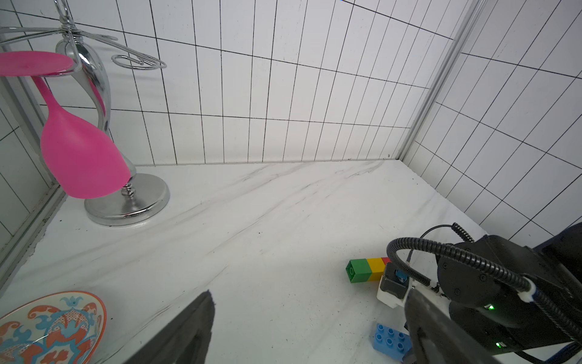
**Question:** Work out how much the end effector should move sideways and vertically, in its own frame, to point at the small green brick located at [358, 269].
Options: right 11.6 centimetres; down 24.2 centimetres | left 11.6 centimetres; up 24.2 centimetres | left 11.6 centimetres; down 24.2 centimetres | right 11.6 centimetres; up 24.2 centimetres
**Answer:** right 11.6 centimetres; down 24.2 centimetres

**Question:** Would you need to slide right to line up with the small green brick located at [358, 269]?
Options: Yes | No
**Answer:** Yes

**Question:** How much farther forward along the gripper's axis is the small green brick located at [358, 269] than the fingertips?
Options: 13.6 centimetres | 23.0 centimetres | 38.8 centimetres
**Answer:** 23.0 centimetres

